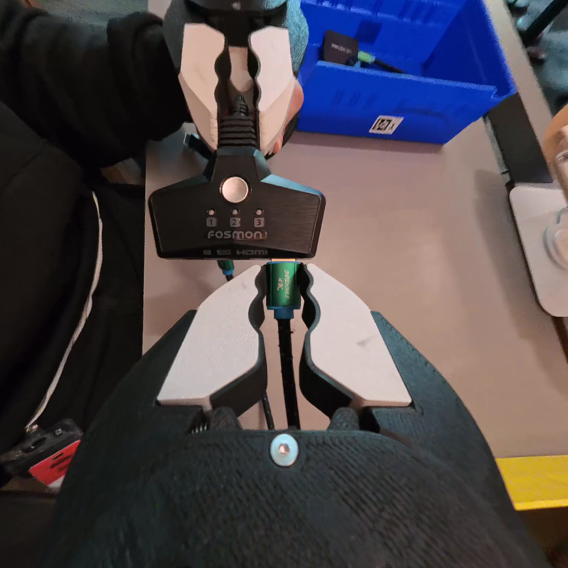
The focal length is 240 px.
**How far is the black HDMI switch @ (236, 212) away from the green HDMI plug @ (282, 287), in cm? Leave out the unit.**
5.0

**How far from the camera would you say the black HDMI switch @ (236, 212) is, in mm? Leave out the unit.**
134

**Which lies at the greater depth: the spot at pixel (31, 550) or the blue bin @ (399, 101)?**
blue bin @ (399, 101)

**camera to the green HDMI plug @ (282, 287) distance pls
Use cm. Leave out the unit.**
12.7

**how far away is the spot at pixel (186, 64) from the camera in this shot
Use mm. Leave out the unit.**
147

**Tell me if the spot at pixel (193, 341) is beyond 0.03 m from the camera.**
Yes

